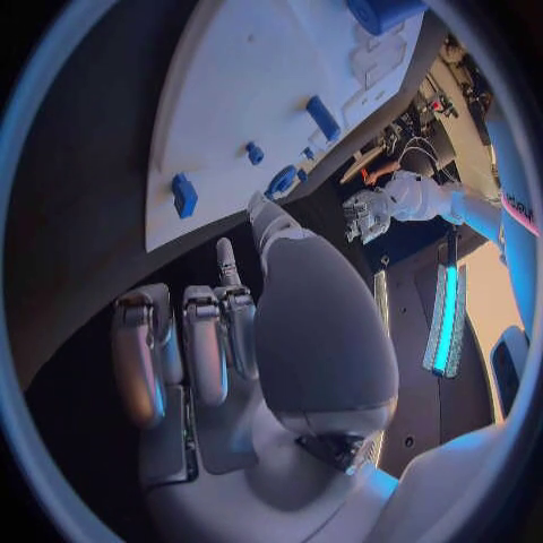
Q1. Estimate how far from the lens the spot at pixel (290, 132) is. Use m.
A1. approx. 0.145 m

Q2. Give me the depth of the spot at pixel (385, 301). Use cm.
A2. approx. 187.3 cm

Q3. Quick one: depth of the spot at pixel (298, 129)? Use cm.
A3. approx. 15.0 cm

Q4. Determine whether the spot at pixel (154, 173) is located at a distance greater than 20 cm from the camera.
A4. no

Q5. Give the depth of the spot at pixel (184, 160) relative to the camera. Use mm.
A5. approx. 85 mm

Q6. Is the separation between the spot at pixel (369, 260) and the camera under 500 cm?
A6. yes

